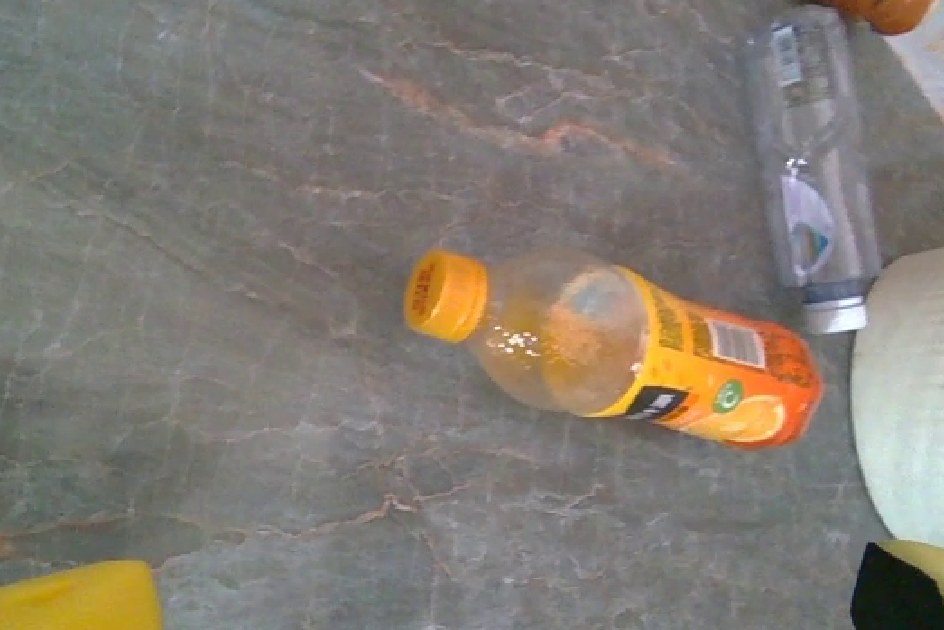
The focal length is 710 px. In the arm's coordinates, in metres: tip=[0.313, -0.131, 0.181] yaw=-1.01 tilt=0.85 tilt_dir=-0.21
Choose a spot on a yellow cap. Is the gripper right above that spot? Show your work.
Yellow cap: at (444, 298)
Where the gripper would land: (183, 478)
Error right in the image: about 0.070 m
Error up in the image: about 0.057 m
Image right, in the arm's axes = (cos(yaw), sin(yaw)) = (cos(-1.01), sin(-1.01)) = (0.532, -0.847)
Image up, in the arm's axes = (-sin(yaw), cos(yaw)) = (0.847, 0.532)
Move = error right * image right + error up * image up = 0.070 * (0.532, -0.847) + 0.057 * (0.847, 0.532) = (0.086, -0.029) m
Goal = tip + move = (0.313, -0.131) + (0.086, -0.029) = (0.399, -0.160) m
Distance to move = sqrt(0.086^2 + (-0.029)^2) = 0.091 m
Lined up (within 0.02 m)? 0.091 >= 0.02, so no
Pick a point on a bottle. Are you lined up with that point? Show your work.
Bottle: at (565, 329)
Where the gripper would land: (183, 478)
Error right in the image: about 0.116 m
Error up in the image: about 0.049 m
Image right, in the arm's axes = (cos(yaw), sin(yaw)) = (cos(-1.01), sin(-1.01)) = (0.532, -0.847)
Image up, in the arm's axes = (-sin(yaw), cos(yaw)) = (0.847, 0.532)
Move = error right * image right + error up * image up = 0.116 * (0.532, -0.847) + 0.049 * (0.847, 0.532) = (0.103, -0.072) m
Goal = tip + move = (0.313, -0.131) + (0.103, -0.072) = (0.416, -0.203) m
Distance to move = sqrt(0.103^2 + (-0.072)^2) = 0.126 m
Lined up (within 0.02 m)? 0.126 >= 0.02, so no
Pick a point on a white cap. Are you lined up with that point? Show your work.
White cap: at (831, 316)
Where the gripper would land: (183, 478)
Error right in the image: about 0.336 m
Error up in the image: about 0.069 m
Image right, in the arm's axes = (cos(yaw), sin(yaw)) = (cos(-1.01), sin(-1.01)) = (0.532, -0.847)
Image up, in the arm's axes = (-sin(yaw), cos(yaw)) = (0.847, 0.532)
Move = error right * image right + error up * image up = 0.336 * (0.532, -0.847) + 0.069 * (0.847, 0.532) = (0.237, -0.248) m
Goal = tip + move = (0.313, -0.131) + (0.237, -0.248) = (0.550, -0.379) m
Distance to move = sqrt(0.237^2 + (-0.248)^2) = 0.343 m
Lined up (within 0.02 m)? 0.343 >= 0.02, so no
